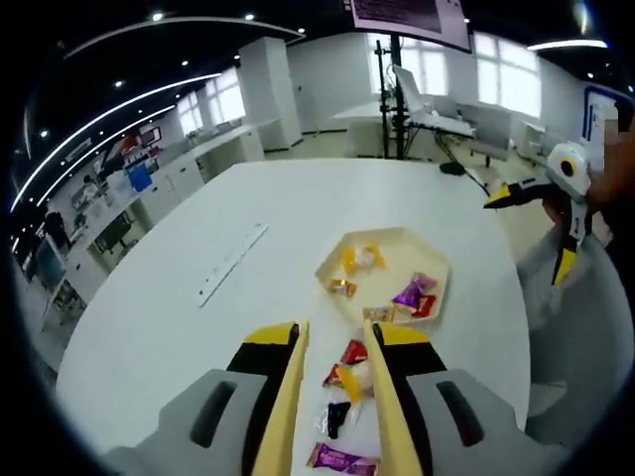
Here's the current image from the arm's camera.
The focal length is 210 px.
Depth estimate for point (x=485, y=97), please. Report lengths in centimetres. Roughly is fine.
Maybe 270 centimetres.
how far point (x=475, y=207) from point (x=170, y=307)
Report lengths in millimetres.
Approximately 783 millimetres.
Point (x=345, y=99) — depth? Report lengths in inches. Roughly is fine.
It's about 153 inches away.
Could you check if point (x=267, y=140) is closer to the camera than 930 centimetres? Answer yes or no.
Yes
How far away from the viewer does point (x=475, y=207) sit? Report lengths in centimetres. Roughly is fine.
Close to 46 centimetres.
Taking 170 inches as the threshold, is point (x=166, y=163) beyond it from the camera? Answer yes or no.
No
